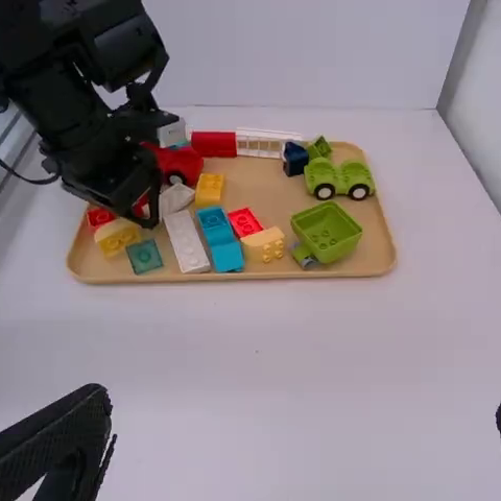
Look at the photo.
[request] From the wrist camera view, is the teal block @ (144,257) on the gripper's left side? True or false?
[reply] True
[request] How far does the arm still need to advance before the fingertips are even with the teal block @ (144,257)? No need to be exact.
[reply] 35 cm
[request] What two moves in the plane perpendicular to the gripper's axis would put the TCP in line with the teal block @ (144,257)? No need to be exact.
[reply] Left 18 cm; down 13 cm
